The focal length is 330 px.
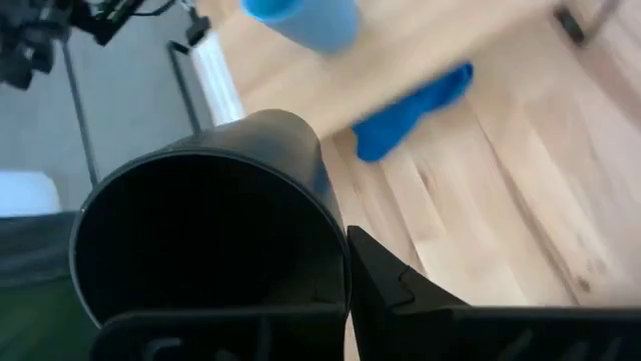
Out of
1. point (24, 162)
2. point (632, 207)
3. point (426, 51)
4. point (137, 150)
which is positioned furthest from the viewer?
point (24, 162)

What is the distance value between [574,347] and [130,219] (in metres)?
0.12

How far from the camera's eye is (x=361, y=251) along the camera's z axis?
0.09 m

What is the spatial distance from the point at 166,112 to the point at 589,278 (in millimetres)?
1945

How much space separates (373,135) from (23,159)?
10.636ft

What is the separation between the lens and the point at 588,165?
35.0 centimetres

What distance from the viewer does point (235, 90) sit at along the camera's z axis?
38.9cm

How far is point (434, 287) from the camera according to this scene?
0.07 meters

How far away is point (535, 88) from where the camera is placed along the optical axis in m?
0.38

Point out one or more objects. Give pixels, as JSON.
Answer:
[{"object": "cup", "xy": [216, 226]}]

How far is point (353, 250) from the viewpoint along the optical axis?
3.42 inches

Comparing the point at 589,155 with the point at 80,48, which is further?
the point at 80,48

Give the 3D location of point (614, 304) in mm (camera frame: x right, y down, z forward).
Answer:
(309, 128, 336)

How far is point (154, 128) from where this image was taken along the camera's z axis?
187.1 centimetres

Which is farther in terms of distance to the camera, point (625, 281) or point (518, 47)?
point (518, 47)

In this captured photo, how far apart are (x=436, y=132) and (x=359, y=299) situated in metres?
0.38

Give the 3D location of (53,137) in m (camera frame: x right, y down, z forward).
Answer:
(-1.966, -0.329, 2.381)

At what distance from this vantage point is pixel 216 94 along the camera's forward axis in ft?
1.32
